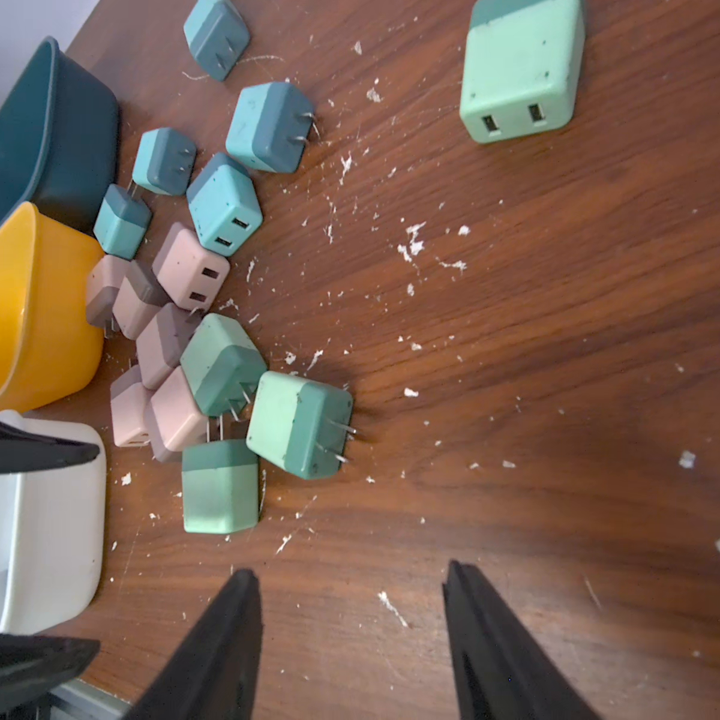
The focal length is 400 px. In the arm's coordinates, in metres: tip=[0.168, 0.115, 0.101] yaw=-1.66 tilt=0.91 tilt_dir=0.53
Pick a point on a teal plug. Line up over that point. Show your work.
Teal plug: pixel (527, 36)
Going straight down, the gripper lands at: (473, 540)
Offset right in the image ≈ 0.043 m
Offset up in the image ≈ 0.179 m
Image right, in the arm's axes = (cos(yaw), sin(yaw)) = (cos(-1.66), sin(-1.66)) = (-0.089, -0.996)
Image up, in the arm's axes = (-sin(yaw), cos(yaw)) = (0.996, -0.089)
Move = offset right · image right + offset up · image up = 0.043 · (-0.089, -0.996) + 0.179 · (0.996, -0.089) = (0.174, -0.059) m
Goal = tip + move = (0.168, 0.115) + (0.174, -0.059) = (0.342, 0.056) m
Distance to move = √(0.174² + (-0.059)²) = 0.184 m
Lined up before moving (within 0.02 m)? 0.184 ≥ 0.02, so no
